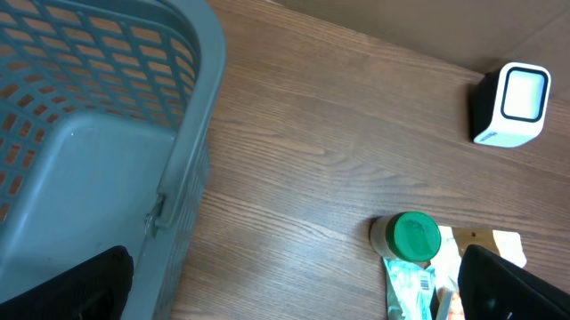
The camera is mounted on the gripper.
Starting at the middle of the photo, does the path to the grey basket @ [113, 63] head towards or away from the left border?
Towards.
Pushing the grey basket @ [113, 63] leftward: does that bring it nearer the image centre?
No.
